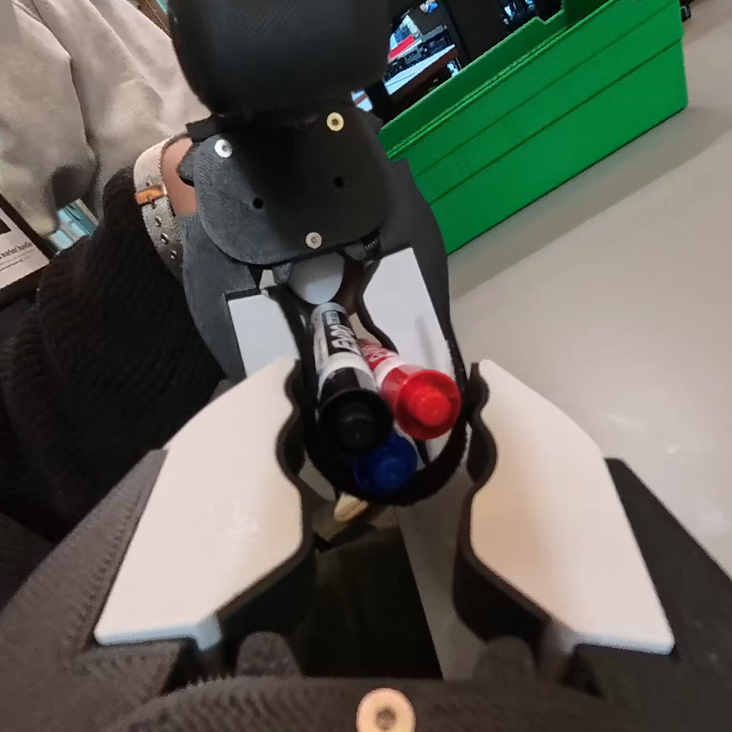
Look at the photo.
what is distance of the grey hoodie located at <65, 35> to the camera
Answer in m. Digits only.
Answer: 0.541
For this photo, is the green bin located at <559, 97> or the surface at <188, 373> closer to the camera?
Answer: surface at <188, 373>
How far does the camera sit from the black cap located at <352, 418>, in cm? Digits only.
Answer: 11.5
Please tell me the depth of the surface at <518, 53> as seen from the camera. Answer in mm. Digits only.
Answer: 532
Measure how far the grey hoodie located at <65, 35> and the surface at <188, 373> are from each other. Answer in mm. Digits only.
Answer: 476
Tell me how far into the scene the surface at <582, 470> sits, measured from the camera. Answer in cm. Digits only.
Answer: 8.7
